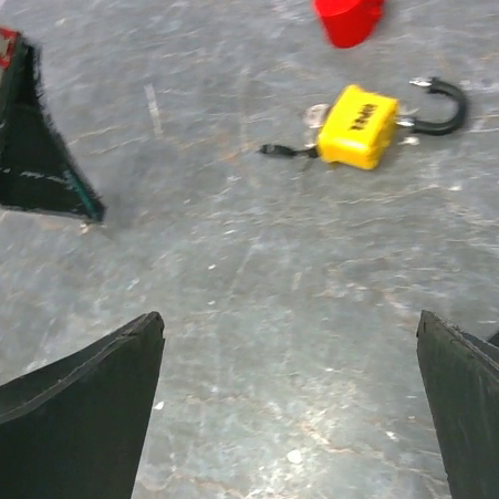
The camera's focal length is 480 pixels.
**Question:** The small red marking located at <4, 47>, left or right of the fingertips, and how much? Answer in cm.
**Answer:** 15.1 centimetres left

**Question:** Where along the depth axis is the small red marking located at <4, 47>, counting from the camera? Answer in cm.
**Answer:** about 24.9 centimetres

